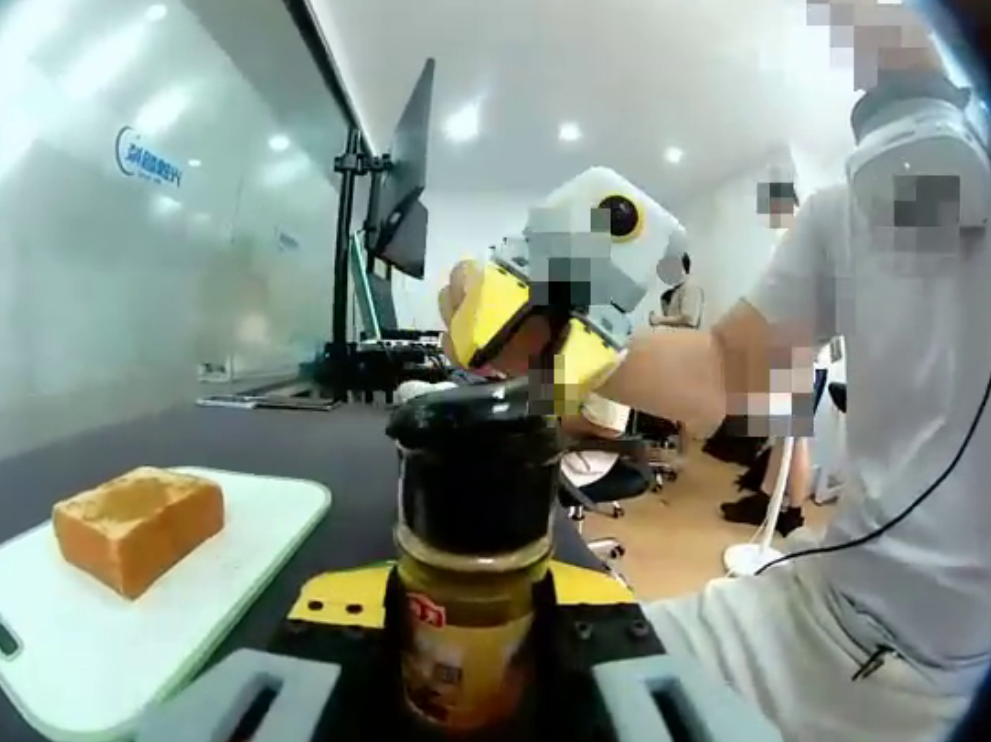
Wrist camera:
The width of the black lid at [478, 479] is 3.5 centimeters.
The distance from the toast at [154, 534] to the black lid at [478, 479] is 18.7 centimeters.
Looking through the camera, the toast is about 14.9 centimeters away.
